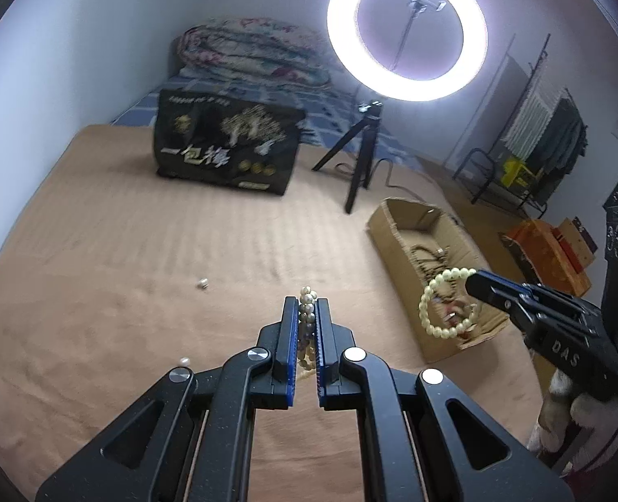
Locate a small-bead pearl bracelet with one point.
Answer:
(307, 314)

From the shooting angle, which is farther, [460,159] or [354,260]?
[460,159]

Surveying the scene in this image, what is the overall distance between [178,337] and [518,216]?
3.131 m

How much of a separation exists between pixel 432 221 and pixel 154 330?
49.6 centimetres

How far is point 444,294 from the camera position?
0.374 m

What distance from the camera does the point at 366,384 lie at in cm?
6.6

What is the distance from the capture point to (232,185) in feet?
1.272

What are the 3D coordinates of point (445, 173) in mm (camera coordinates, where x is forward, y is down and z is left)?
(1881, -659, -1190)

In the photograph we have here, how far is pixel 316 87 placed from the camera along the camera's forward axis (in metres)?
0.986

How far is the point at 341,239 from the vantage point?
39.1 centimetres

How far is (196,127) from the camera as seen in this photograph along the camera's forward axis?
318 millimetres

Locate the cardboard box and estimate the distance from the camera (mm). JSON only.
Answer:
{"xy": [388, 236], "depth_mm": 357}

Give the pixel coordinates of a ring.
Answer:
(442, 306)

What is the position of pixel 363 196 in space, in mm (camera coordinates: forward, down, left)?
(505, -112, -114)

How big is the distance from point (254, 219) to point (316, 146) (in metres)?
0.331

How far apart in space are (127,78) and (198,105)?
1.664 ft

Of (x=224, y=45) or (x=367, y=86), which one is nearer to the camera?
(x=367, y=86)

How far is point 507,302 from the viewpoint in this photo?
0.123 metres

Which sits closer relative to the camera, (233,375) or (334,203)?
(233,375)

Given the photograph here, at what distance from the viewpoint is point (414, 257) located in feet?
1.327
